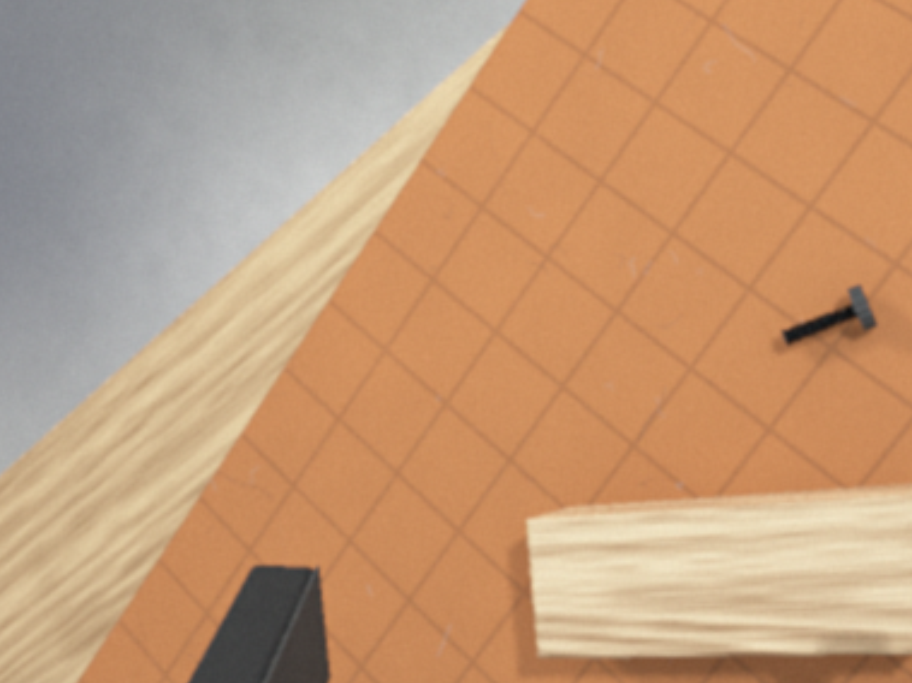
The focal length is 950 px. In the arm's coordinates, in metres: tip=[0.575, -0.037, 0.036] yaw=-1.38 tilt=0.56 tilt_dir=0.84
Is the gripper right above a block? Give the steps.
Block: at (742, 575)
Spot straight below the gripper: (716, 564)
Error right in the image ~ 0.007 m
Error up in the image ~ -0.002 m
Image right, in the arm's axes = (cos(yaw), sin(yaw)) = (cos(-1.38), sin(-1.38)) = (0.190, -0.982)
Image up, in the arm's axes = (-sin(yaw), cos(yaw)) = (0.982, 0.190)
Move = error right * image right + error up * image up = 0.007 * (0.190, -0.982) + (-0.002) * (0.982, 0.190) = (-0.001, -0.007) m
Goal = tip + move = (0.575, -0.037) + (-0.001, -0.007) = (0.574, -0.044) m
Distance to move = sqrt((-0.001)**2 + (-0.007)**2) = 0.007 m
Lined up (within 0.02 m)? 0.007 < 0.02, so yes
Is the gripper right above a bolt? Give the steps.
Bolt: at (833, 318)
Spot straight below the gripper: (716, 564)
Error right in the image ~ 0.025 m
Error up in the image ~ 0.062 m
Image right, in the arm's axes = (cos(yaw), sin(yaw)) = (cos(-1.38), sin(-1.38)) = (0.190, -0.982)
Image up, in the arm's axes = (-sin(yaw), cos(yaw)) = (0.982, 0.190)
Move = error right * image right + error up * image up = 0.025 * (0.190, -0.982) + 0.062 * (0.982, 0.190) = (0.066, -0.013) m
Goal = tip + move = (0.575, -0.037) + (0.066, -0.013) = (0.641, -0.050) m
Distance to move = sqrt(0.066**2 + (-0.013)**2) = 0.067 m
Lined up (within 0.02 m)? 0.067 >= 0.02, so no
